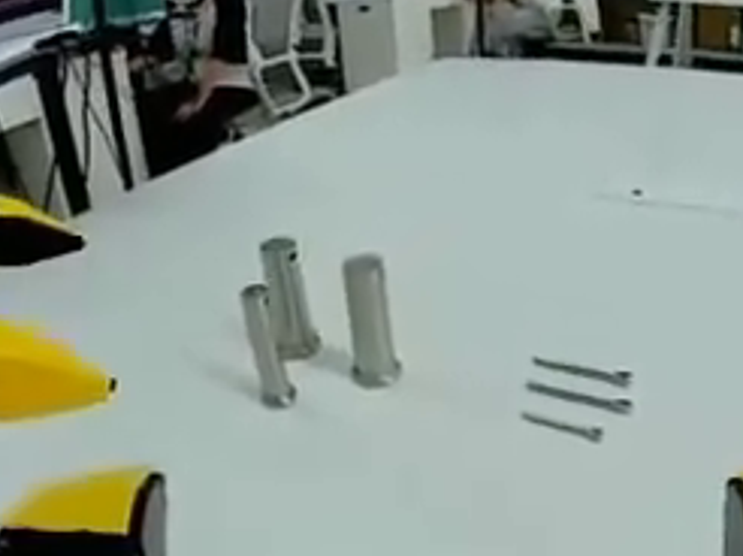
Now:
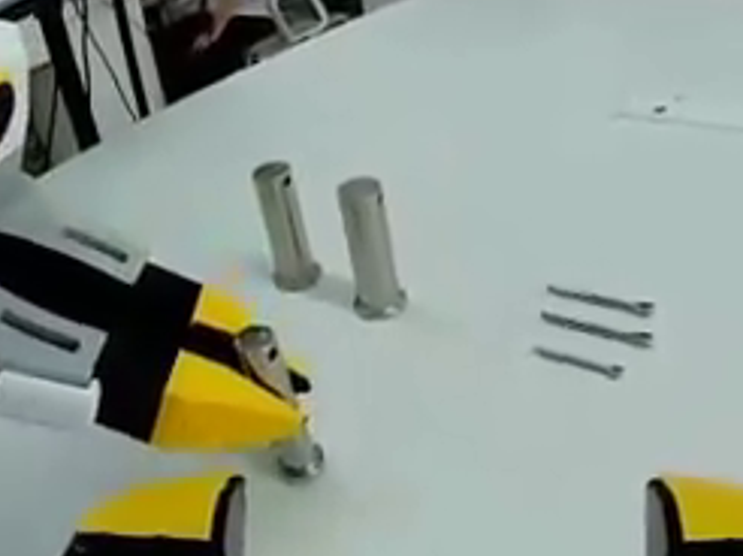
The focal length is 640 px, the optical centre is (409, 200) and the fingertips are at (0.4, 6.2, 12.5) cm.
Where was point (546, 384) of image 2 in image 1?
[533, 447]
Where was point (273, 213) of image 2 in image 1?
[278, 286]
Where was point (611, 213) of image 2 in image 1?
[592, 289]
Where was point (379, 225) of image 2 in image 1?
[378, 299]
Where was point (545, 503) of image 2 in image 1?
[534, 554]
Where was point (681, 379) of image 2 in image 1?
[659, 439]
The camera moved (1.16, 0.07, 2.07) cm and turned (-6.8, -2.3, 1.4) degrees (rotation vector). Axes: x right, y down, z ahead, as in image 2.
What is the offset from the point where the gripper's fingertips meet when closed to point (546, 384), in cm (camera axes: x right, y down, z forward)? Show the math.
Match in image 1: (533, 447)
Lens distortion: too large to triangulate
Depth by eye ≈ 24.4 cm
Right of the camera ≈ 5.4 cm
Down from the camera ≈ 7.3 cm
Offset = (right, down, depth) − fingertips = (5.4, 7.3, 24.4) − (0.4, 6.2, 12.5) = (5.0, 1.1, 11.9) cm
Would the fingertips close on that exact spot? no
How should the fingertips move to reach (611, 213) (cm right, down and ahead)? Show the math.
Match in image 1: (592, 289)
Lens distortion: small
Without the rotation = (592, 289) rotated by (6.8, 2.3, -1.4) degrees = (620, 208)
Shift in x = 620 − 611 = 9 px, too small to triangulate
Depth by eye ≈ 35.3 cm
Right of the camera ≈ 11.5 cm
Down from the camera ≈ 0.7 cm
Offset = (right, down, depth) − fingertips = (11.5, 0.7, 35.3) − (0.4, 6.2, 12.5) = (11.1, -5.5, 22.8) cm
Would the fingertips close on that exact spot? no
